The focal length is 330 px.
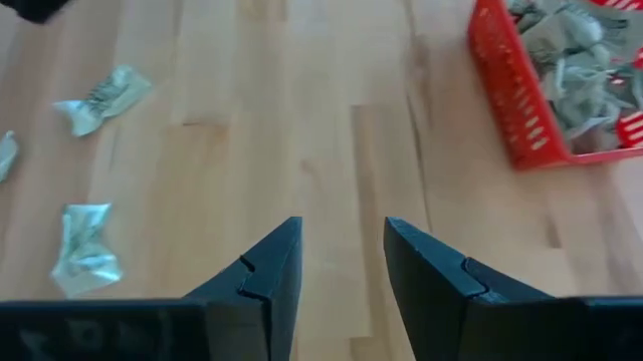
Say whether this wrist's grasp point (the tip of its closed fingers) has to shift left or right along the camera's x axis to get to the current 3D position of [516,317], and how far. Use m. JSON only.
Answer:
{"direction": "right", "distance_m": 0.017}

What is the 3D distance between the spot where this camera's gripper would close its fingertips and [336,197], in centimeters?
10.8

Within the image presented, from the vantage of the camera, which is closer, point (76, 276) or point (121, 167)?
point (76, 276)

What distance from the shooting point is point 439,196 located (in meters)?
0.220

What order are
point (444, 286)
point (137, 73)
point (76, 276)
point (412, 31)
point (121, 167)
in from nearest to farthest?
point (444, 286), point (76, 276), point (121, 167), point (137, 73), point (412, 31)

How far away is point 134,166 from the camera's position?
218mm

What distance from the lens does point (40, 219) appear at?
0.205 meters

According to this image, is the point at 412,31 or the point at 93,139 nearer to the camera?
the point at 93,139

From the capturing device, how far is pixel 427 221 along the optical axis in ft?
0.703

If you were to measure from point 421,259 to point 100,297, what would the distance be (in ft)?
0.650

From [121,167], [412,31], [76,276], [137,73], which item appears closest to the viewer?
[76,276]

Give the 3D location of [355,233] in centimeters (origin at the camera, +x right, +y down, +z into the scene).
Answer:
(2.3, 3.5, 21.0)

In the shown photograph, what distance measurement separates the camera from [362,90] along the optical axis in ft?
0.805

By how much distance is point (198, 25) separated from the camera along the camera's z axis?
25.9cm

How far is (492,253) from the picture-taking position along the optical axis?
209 millimetres

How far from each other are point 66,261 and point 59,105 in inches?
4.40

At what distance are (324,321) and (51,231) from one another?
178 mm

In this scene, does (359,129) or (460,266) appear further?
(359,129)

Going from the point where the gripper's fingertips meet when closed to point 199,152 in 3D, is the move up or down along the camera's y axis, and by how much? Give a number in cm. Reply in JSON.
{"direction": "up", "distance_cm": 3.6}

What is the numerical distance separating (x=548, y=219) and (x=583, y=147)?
53 millimetres

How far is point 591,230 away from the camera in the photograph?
0.216 meters

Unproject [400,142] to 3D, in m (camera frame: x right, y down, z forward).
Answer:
(0.057, -0.025, 0.232)

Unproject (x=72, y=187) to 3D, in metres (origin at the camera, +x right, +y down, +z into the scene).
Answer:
(-0.161, 0.006, 0.212)

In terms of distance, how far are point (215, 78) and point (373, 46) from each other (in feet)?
0.409

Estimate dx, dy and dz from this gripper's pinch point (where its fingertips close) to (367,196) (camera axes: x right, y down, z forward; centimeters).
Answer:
(2.1, -0.7, 10.9)

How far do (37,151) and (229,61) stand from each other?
0.473 ft

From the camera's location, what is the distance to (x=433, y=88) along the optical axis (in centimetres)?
24.8
